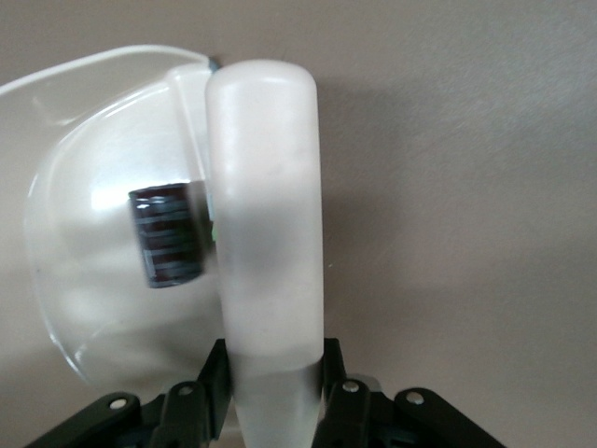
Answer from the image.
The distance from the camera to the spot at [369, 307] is 19.6 cm.
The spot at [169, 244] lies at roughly 17.2 cm from the camera.
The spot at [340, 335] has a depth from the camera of 20.3 cm.
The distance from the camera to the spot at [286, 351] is 13.3 cm.
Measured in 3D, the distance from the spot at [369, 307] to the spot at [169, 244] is 10.9 cm.
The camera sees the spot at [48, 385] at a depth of 24.8 cm.
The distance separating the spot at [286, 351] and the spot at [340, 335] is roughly 7.6 cm.
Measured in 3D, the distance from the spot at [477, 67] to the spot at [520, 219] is 7.5 cm.
